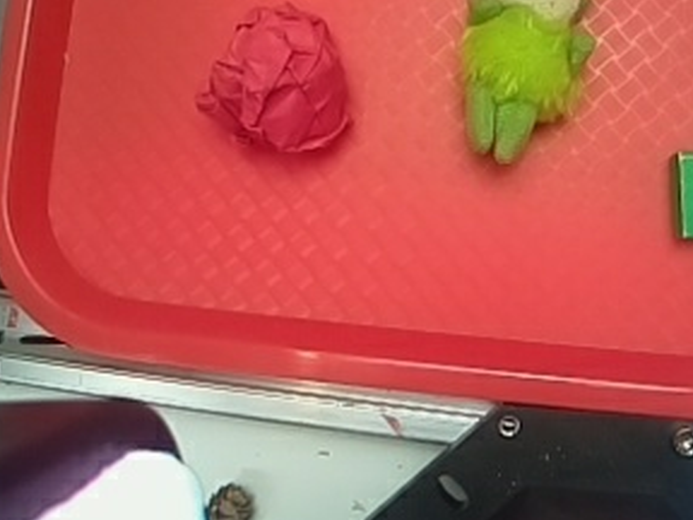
Input: Give me the depth of the spot at column 691, row 328. (Unit: cm) Number only.
Output: 27.7
Input: Tell me the distance from the viewpoint to the spot at column 304, row 239. (Unit: cm) Number only.
Output: 29.9
Input: Camera distance of the spot at column 25, row 338 in cm? Number only.
Output: 32.2
Input: What's the distance from my viewpoint to the spot at column 285, row 256 in cm? Number only.
Output: 30.0
Input: What is the distance between the camera and the spot at column 237, row 234 in cm? Number only.
Output: 30.3
Input: Work out how far the spot at column 689, row 338 is from the camera's viewpoint. (Unit: cm) Number only.
Output: 27.7
Input: Give the 3D distance separating the spot at column 285, row 256 and the spot at column 691, row 328. (Unit: cm) Number only.
Output: 15.1
Input: How far from the camera would you say the spot at column 631, row 54 is in cm? Number only.
Output: 27.6
